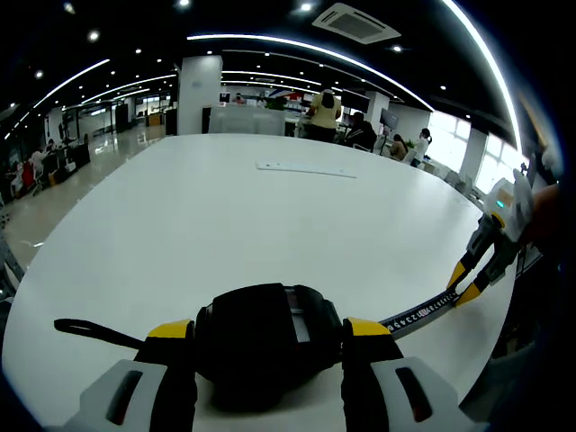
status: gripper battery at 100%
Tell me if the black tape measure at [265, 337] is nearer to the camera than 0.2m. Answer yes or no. yes
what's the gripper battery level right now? the gripper battery is at 100%.
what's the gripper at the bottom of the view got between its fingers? it's holding a dark, rounded tape measure between its two fingers.
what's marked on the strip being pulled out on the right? white numbers and ruler marks
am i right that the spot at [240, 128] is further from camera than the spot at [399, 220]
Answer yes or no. yes
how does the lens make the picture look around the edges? it's a wide fisheye view, with curved lines and dark corners.
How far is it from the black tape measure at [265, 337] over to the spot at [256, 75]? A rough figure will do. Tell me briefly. About 7.18m apart.
